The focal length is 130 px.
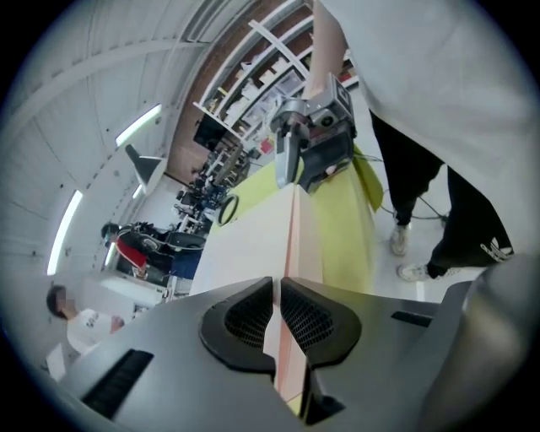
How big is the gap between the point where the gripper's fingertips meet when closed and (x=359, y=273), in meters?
0.097

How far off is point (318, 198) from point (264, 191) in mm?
202

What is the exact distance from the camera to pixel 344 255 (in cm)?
15.1

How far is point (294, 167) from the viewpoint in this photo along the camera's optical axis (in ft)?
0.556

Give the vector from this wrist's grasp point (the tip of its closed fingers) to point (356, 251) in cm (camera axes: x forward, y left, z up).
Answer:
(3.3, -9.5, 1.0)

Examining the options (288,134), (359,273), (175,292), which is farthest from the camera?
(175,292)

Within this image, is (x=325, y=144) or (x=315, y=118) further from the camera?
(x=325, y=144)

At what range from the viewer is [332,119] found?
14.3cm

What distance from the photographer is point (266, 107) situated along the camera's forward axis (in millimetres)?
1988

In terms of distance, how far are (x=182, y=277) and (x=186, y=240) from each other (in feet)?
1.416

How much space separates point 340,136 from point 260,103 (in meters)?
2.712

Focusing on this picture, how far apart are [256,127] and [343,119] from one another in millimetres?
2960

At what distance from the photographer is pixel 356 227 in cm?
15.4

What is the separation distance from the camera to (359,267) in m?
0.132

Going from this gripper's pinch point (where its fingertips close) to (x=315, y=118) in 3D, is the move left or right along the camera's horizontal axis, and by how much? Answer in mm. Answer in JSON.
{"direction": "right", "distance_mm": 49}

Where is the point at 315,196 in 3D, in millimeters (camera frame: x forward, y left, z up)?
(218, -73, 37)

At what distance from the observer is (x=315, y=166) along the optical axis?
19.6 cm

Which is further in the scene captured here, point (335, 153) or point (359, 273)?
point (335, 153)

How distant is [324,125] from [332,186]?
3.81 inches

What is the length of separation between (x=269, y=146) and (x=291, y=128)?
266.3cm

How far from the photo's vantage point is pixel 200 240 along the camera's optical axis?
4.628 feet

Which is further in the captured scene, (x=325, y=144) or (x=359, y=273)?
(x=325, y=144)

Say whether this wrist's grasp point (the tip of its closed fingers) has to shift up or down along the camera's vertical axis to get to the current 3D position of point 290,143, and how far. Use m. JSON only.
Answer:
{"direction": "up", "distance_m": 0.156}

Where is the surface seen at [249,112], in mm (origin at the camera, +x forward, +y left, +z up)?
(2115, 508, 2095)

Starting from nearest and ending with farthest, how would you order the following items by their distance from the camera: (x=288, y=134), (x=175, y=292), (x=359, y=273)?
(x=359, y=273) < (x=288, y=134) < (x=175, y=292)

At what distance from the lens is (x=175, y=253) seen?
1.154 meters

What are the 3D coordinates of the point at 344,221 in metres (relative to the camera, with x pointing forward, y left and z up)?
(0.168, -0.099, -0.006)
